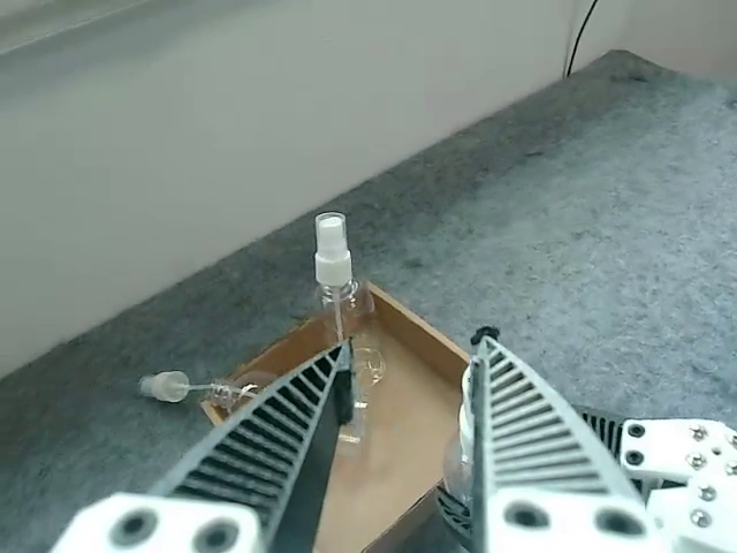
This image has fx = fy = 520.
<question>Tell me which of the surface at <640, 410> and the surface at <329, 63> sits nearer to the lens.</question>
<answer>the surface at <640, 410></answer>
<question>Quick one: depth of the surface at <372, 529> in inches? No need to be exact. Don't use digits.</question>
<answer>thirteen inches</answer>
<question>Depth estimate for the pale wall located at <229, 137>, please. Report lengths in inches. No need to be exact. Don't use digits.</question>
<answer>eighteen inches</answer>
